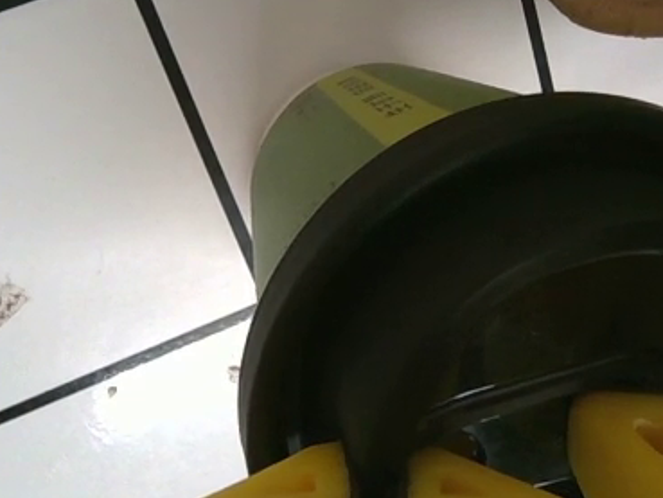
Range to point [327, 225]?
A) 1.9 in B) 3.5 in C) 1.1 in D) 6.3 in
B
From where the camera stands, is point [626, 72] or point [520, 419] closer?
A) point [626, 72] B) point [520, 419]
B
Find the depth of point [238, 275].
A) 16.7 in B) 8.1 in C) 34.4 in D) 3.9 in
B
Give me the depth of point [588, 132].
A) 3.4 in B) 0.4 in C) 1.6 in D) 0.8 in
A
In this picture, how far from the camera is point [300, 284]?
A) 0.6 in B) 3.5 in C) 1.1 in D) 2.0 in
B
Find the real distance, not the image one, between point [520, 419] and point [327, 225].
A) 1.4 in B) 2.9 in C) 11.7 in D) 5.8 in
A
